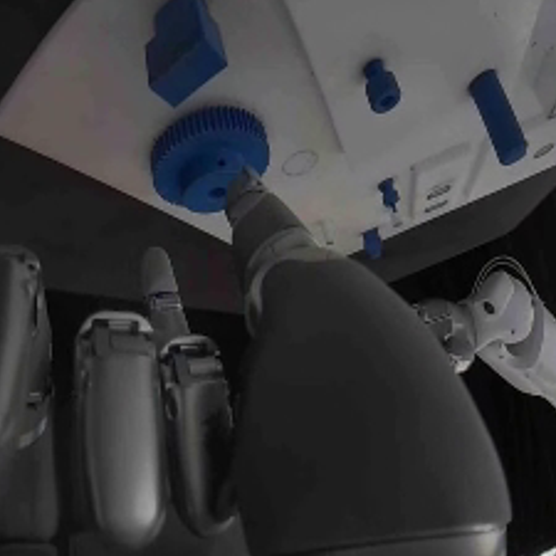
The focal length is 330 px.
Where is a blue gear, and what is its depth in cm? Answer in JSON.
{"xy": [196, 161], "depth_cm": 14.5}
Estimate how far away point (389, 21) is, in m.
0.10
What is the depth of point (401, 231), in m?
0.38
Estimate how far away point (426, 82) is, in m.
0.13
